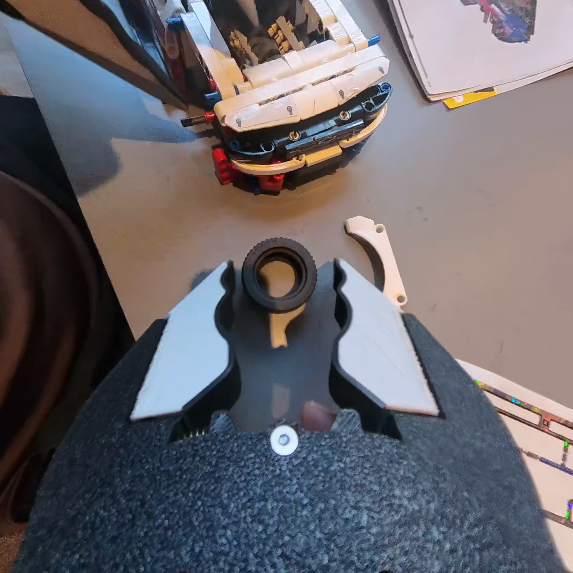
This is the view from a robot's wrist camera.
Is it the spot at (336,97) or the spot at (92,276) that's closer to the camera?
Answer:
Of the spot at (92,276) and the spot at (336,97), the one nearer the lens is the spot at (336,97).
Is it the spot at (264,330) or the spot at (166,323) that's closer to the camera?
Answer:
Of the spot at (166,323) and the spot at (264,330), the one nearer the lens is the spot at (166,323).
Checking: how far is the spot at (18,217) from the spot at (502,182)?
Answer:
The spot at (502,182) lies at a distance from the spot at (18,217) of about 37.4 centimetres.
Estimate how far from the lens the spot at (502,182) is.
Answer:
Looking through the camera, the spot at (502,182) is about 18.8 centimetres away.
